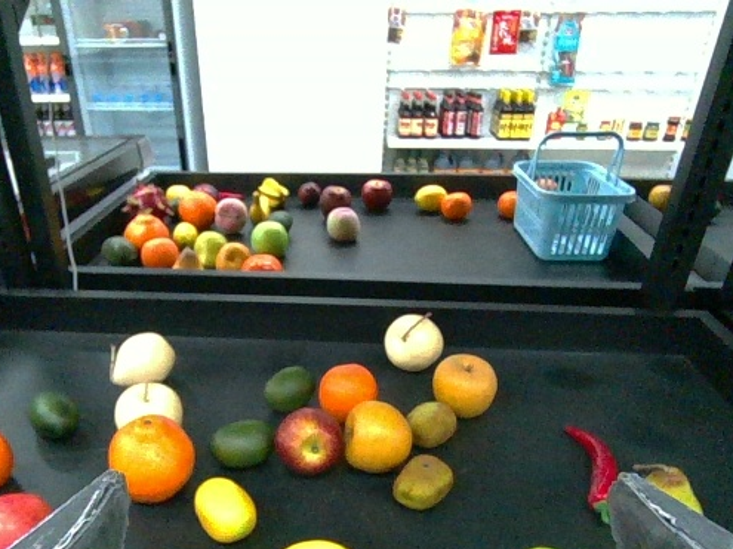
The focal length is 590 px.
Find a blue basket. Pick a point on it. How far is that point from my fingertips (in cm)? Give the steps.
Where the fingertips would meet: pixel (362, 495), depth ≈ 10.0 cm
Blue basket: pixel (570, 206), depth ≈ 139.8 cm
Ahead = object depth − fingertip depth = 139.8 − 10.0 = 129.8 cm
Right of the fingertips ≈ 60.0 cm
Down from the fingertips ≈ -39.6 cm
Total distance = √(ahead² + right² + down²) = √(129.8² + 60.0² + (-39.6)²) = 148.4 cm
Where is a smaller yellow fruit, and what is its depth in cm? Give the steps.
Location: (224, 509)
Edge pixels: (199, 486), (248, 535)
Apparent size = √((248 − 199)² + (535 − 486)²) = 69 px
Real size ≈ 7.7 cm
Depth = focal length × real size / apparent size = 590 × 7.7 / 69 = 65.8 cm
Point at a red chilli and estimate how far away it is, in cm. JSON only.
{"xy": [596, 462], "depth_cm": 73.3}
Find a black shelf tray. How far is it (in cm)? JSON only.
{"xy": [536, 428], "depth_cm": 81.4}
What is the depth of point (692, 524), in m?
0.083
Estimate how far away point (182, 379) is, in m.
0.918
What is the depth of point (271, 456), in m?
0.757
